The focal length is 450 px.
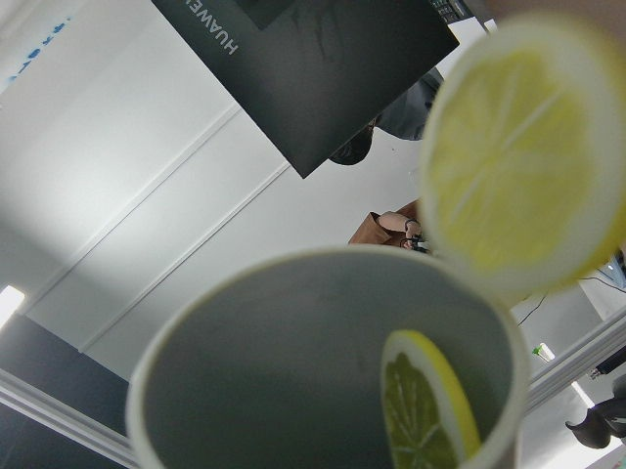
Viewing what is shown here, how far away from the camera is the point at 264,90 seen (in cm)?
69.5

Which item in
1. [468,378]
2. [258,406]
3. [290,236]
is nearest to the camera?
[468,378]

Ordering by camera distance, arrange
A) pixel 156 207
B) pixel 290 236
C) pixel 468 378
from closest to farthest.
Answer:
pixel 468 378, pixel 156 207, pixel 290 236

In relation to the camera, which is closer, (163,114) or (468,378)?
(468,378)

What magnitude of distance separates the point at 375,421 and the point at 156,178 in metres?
2.62

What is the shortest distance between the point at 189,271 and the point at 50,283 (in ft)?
2.74

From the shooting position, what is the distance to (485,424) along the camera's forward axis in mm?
107

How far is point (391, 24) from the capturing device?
0.68 metres

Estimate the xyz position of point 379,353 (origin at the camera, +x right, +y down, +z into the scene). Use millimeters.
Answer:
(21, 38, 144)

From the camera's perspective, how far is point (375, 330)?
5.58 inches

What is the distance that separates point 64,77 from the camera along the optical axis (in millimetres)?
2306

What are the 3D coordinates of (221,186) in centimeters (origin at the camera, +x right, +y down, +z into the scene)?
(-54.1, -27.4, 263.8)

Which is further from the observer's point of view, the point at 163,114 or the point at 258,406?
the point at 163,114

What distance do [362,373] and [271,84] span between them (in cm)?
61.6

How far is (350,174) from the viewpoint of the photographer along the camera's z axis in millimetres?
2726

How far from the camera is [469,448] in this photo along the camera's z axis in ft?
0.41

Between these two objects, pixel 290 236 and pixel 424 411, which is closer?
pixel 424 411

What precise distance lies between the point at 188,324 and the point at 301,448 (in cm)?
6.5

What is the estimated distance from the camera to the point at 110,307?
287.2cm

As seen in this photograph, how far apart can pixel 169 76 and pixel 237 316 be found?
2500 millimetres

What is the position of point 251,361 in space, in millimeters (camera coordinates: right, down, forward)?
(-19, 38, 135)

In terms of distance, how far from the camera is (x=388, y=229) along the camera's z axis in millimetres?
1963

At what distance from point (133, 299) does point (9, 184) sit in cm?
95.5
